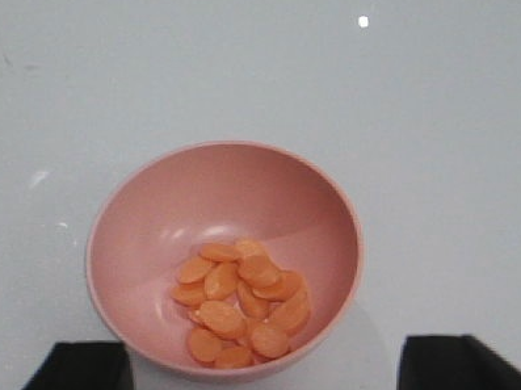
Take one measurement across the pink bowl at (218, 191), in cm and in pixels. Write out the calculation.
Actual size ≈ 13.7 cm
Edge pixels: (87, 261), (361, 261)
Apparent size = 361 - 87 = 274 px
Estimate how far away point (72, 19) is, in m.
0.518
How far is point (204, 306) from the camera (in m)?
0.338
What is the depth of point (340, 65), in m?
0.479
